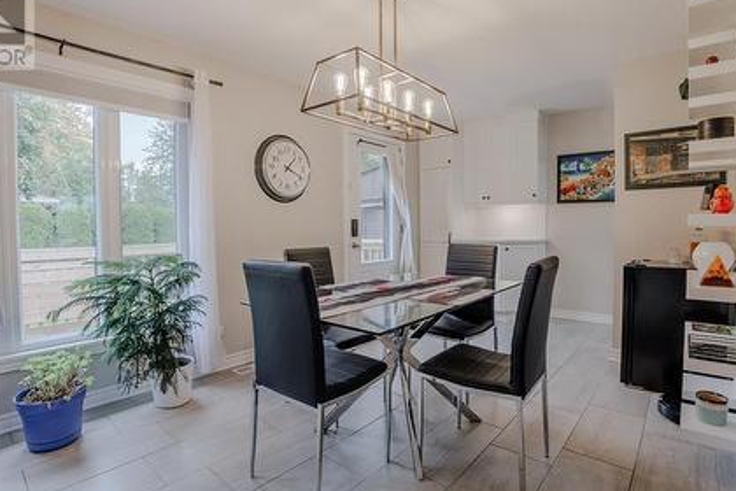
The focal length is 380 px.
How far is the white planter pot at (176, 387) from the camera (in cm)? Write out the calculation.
Edges: (180, 355), (180, 407)
Real span ≈ 33.7 cm
Span in the image = 407 - 355 = 52 px
Depth = focal length * real span / span in the image = 380 * 33.7 / 52 = 246.3 cm
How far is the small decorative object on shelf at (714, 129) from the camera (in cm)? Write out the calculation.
Edges: (697, 129), (734, 126)
Real span ≈ 15.5 cm
Span in the image = sqrt((734 - 697)^2 + (129 - 126)^2) = 37 px
Depth = focal length * real span / span in the image = 380 * 15.5 / 37 = 159.2 cm
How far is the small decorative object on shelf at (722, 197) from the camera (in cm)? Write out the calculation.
Edges: (722, 184), (722, 214)
Real span ≈ 12.6 cm
Span in the image = 214 - 184 = 30 px
Depth = focal length * real span / span in the image = 380 * 12.6 / 30 = 159.6 cm
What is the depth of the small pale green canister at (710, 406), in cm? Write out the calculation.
Edges: (711, 390), (711, 425)
Real span ≈ 14.9 cm
Span in the image = 425 - 390 = 35 px
Depth = focal length * real span / span in the image = 380 * 14.9 / 35 = 161.8 cm
